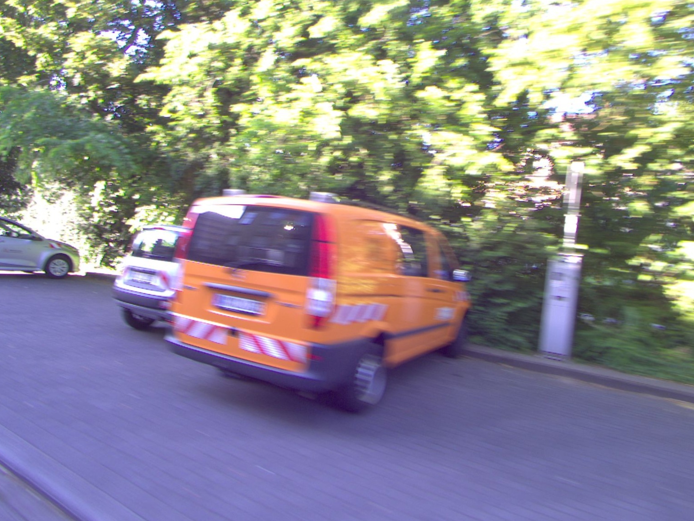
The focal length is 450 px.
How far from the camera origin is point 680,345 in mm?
7379

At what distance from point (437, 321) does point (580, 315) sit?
454 cm

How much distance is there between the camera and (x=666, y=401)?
5.73 meters

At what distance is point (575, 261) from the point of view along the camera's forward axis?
7.24 metres

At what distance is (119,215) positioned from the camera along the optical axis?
47.7ft

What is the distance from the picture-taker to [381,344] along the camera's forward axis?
4680 mm

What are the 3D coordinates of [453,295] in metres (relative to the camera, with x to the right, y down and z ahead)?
(1.52, 0.47, 6.37)

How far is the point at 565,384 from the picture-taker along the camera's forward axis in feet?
20.2

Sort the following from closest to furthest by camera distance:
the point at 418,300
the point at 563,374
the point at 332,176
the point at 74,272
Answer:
the point at 418,300, the point at 563,374, the point at 332,176, the point at 74,272

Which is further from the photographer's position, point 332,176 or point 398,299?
point 332,176

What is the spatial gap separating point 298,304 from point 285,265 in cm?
67

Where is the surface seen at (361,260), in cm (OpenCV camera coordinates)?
(13, 0, 400)

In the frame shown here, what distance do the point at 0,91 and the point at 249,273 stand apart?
8.58 meters

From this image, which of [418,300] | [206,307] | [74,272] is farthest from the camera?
[74,272]

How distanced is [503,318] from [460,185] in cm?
246

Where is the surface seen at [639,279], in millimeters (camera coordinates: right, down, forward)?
(5424, 330, 8199)

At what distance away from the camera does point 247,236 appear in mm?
5096

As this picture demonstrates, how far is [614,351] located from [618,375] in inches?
24.6

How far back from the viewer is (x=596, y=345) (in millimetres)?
7311

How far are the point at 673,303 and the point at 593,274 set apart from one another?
1.96m

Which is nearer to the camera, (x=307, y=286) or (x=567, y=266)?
(x=307, y=286)

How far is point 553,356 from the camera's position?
729cm

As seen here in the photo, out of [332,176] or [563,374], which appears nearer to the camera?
[563,374]
